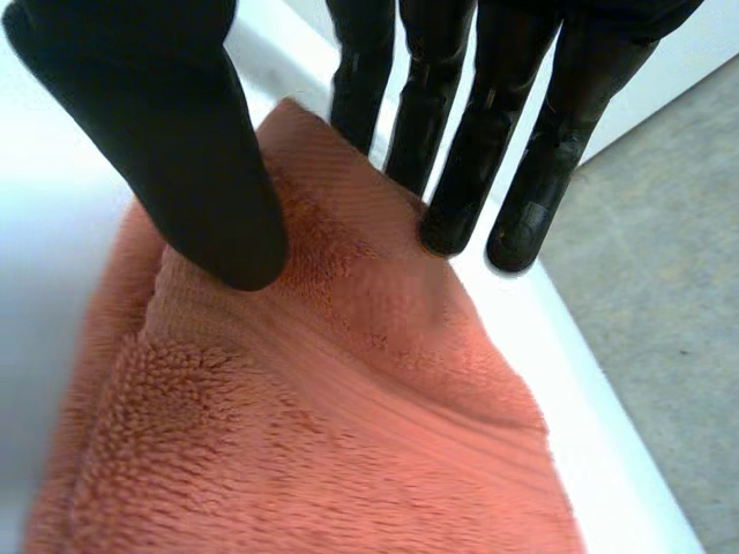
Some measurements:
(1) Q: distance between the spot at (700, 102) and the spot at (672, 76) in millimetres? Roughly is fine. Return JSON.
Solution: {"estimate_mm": 57}
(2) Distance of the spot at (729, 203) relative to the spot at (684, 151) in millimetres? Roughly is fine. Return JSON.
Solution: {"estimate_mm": 114}
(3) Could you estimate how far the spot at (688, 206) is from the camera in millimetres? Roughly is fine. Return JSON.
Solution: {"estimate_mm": 645}
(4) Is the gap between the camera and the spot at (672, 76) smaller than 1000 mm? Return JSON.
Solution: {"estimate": true}
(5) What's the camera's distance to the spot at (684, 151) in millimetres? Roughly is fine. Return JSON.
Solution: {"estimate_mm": 680}
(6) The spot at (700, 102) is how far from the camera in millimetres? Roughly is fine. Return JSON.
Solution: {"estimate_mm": 692}
